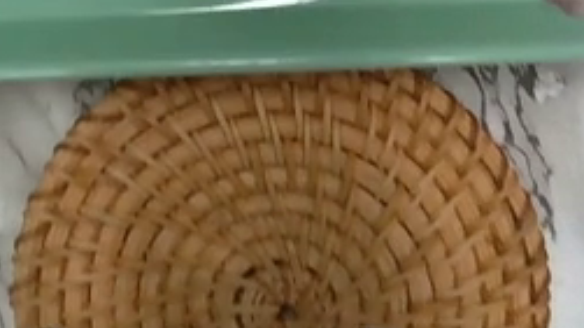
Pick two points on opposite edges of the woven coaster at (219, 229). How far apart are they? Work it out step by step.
True size ≈ 10.6 cm
Opposite edges: (18, 321), (548, 304)
Size in the image = √((548 − 18)² + (321 − 304)²) = 530 px
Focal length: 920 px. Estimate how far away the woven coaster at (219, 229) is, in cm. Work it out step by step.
Depth = focal length × true size / size in the image = 920 × 10.6 / 530 = 18.4 cm
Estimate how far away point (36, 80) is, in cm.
16.3
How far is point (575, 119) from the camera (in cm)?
18.2
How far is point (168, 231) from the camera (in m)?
0.182
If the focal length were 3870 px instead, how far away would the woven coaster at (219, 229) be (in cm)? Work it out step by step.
Depth = focal length × true size / size in the image = 3870 × 10.6 / 530 = 77.4 cm
